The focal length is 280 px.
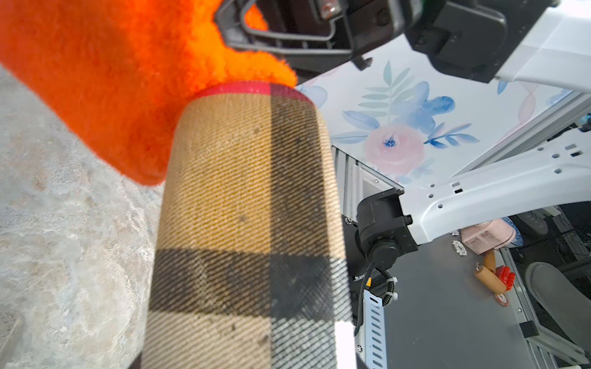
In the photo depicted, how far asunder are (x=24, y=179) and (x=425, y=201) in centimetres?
52.2

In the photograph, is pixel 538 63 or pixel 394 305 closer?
pixel 538 63

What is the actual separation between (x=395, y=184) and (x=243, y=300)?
774 millimetres

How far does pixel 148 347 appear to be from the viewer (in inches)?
2.63

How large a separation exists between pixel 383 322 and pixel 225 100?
49.8 cm

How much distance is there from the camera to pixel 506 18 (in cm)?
22.3

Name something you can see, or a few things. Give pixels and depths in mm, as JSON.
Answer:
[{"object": "bunched orange cloth", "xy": [104, 52], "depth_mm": 106}]

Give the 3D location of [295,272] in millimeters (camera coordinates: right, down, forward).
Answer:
(-1, 22, 77)

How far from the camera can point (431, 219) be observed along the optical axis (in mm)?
404

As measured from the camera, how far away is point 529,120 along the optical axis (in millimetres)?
674

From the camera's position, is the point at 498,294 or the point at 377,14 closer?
the point at 377,14

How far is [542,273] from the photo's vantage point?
55.52 inches

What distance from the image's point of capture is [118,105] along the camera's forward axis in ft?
0.37

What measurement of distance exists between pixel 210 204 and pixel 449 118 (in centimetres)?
71.0

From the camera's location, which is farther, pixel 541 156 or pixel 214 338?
pixel 541 156

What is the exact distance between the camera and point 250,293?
7.2 centimetres

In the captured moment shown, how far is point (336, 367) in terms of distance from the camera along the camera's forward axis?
0.07 metres

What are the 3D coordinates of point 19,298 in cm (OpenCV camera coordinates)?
(-28.2, 10.9, 24.1)
